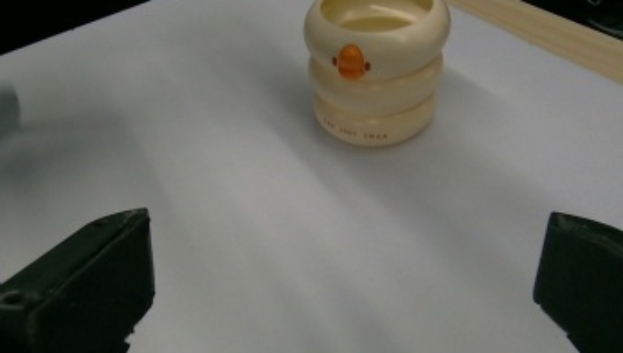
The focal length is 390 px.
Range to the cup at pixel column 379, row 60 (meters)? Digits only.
0.253
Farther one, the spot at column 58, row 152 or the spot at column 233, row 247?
spot at column 58, row 152
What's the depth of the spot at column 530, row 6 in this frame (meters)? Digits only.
0.477
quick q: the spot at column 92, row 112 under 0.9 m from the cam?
yes
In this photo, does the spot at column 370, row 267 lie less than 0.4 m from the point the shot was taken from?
yes
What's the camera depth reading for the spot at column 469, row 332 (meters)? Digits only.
0.224
